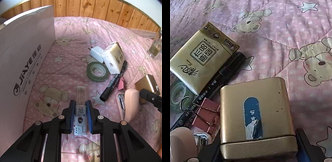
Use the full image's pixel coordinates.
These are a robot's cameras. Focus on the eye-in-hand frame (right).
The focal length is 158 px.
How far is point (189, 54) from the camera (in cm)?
15.9
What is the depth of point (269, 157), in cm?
8.3
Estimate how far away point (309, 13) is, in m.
0.190
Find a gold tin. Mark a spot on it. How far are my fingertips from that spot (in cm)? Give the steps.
Where the fingertips would meet: at (262, 134), depth ≈ 12.9 cm
Gold tin: at (257, 117), depth ≈ 9.1 cm
Forward = object depth - fingertip depth = 9.1 - 12.9 = -3.8 cm
Right of the fingertips ≈ -0.3 cm
Down from the fingertips ≈ -2.1 cm
Distance = √(forward² + right² + down²) = √((-3.8)² + (-0.3)² + (-2.1)²) = 4.4 cm
